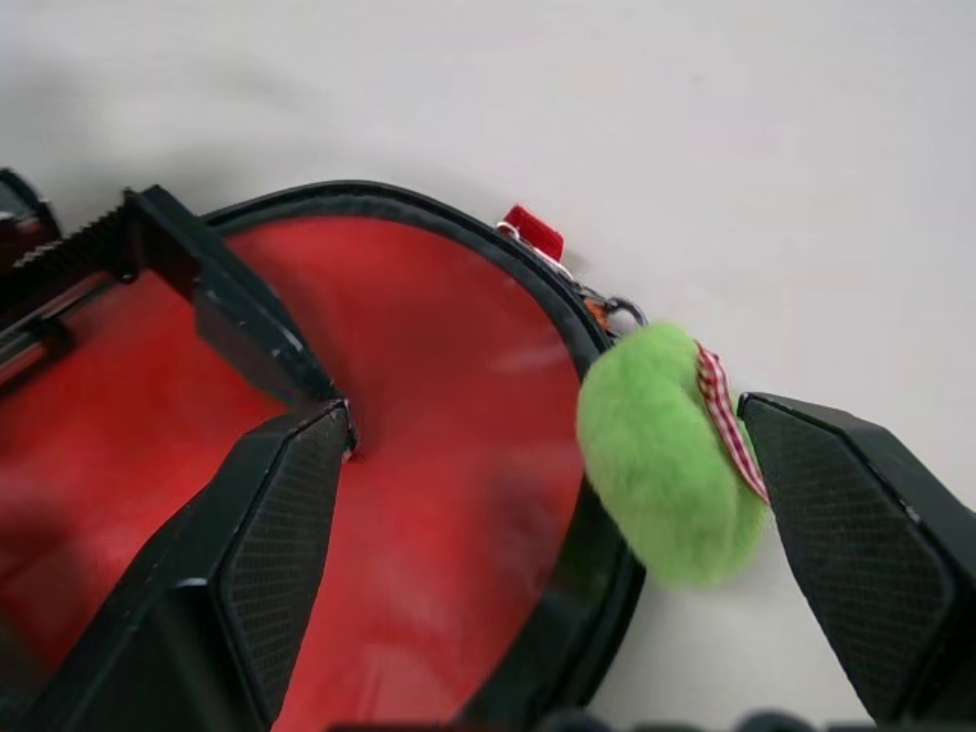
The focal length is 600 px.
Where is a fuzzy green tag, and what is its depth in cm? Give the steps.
Position in the image: (664, 449)
Opposite edges: (622, 341), (718, 581)
Size in pixels = √((718 - 622)² + (581 - 341)²) = 258 px
Actual size ≈ 5.8 cm
Distance from the camera = focal length × actual size / size in pixels = 600 × 5.8 / 258 = 13.5 cm
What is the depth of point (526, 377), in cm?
17.2
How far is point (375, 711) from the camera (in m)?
0.131
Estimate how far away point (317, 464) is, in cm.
8.7
